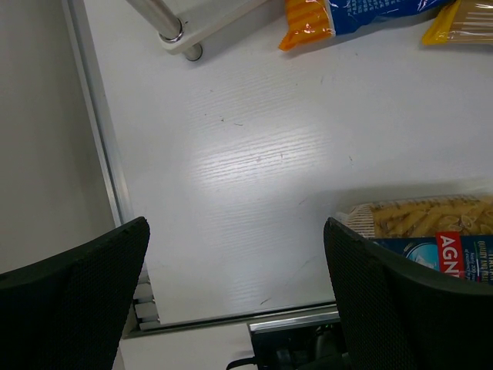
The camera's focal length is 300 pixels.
If the robot turned its wrist camera as little as possible so that the long yellow spaghetti pack near x=464, y=22 ended up dead centre, would it turn left or right?
Answer: right
Reading across the image the way English is read, which one comes later, the long yellow spaghetti pack near x=464, y=22 or the thin metal leg near x=155, y=11?
Answer: the long yellow spaghetti pack
